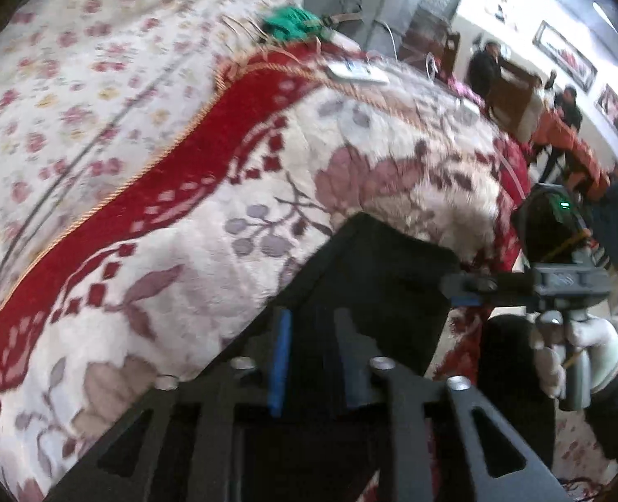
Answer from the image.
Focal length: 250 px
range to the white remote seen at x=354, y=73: 33 centimeters
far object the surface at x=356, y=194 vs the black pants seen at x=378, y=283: the surface at x=356, y=194
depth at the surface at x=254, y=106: 31 centimeters
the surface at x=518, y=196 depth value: 27 centimeters
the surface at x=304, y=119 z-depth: 30 centimeters
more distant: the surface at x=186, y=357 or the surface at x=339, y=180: the surface at x=339, y=180
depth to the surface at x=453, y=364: 19 centimeters
